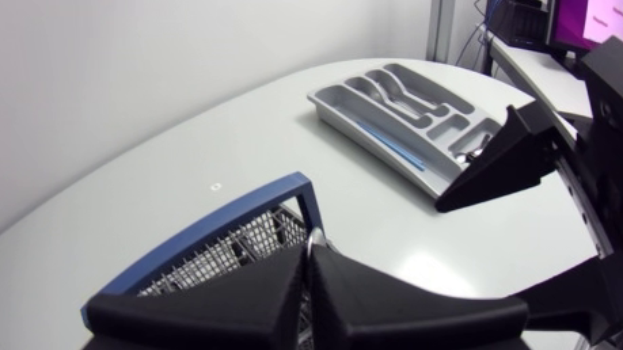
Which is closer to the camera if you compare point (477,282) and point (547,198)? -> Point (477,282).
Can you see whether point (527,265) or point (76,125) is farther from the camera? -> Point (76,125).
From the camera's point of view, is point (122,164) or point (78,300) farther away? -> Point (122,164).
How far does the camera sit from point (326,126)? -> Approximately 55.2 centimetres.
